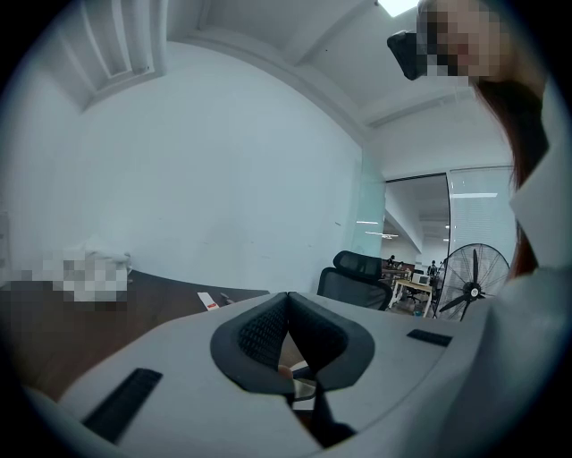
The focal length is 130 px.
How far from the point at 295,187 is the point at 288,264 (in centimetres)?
63.3

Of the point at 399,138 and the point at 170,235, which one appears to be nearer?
the point at 170,235

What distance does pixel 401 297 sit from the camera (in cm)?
373.4

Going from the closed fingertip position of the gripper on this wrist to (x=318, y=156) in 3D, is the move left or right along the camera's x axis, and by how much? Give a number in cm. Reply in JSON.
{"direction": "right", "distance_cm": 28.9}

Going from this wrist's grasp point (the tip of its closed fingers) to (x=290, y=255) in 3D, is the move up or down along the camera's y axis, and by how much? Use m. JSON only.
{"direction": "down", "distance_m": 0.164}

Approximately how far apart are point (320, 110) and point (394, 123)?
2.145 m

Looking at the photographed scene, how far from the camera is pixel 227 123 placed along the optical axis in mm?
769

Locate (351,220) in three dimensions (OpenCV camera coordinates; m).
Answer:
(0.758, -0.098, 1.528)

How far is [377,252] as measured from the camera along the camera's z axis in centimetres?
185.0

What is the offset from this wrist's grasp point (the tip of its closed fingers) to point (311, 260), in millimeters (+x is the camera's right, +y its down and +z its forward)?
(205, 242, 1101)

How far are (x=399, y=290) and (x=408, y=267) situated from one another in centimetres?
134.4

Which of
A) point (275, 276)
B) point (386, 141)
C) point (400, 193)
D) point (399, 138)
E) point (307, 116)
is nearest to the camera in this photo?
point (275, 276)

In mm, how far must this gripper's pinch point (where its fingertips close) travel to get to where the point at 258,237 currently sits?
851

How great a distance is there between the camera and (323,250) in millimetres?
1287

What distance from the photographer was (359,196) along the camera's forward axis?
153.5 centimetres

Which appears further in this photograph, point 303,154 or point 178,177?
point 303,154

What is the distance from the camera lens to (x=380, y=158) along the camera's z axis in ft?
6.954

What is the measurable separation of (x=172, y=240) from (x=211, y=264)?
0.920 feet

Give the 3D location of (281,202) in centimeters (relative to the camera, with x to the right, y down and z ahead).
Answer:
(-4.8, -20.0, 102.1)

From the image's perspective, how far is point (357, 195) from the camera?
158.4 centimetres

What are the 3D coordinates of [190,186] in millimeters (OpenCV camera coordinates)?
(-586, -254, 692)

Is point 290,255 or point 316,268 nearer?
point 290,255

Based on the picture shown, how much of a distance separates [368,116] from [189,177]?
10.431 ft

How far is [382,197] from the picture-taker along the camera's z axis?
1.863m

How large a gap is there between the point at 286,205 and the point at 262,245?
0.361 metres

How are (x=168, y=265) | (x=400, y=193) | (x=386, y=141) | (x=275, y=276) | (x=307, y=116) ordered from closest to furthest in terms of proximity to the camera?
1. (x=168, y=265)
2. (x=275, y=276)
3. (x=307, y=116)
4. (x=386, y=141)
5. (x=400, y=193)

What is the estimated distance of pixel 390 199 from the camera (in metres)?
2.667
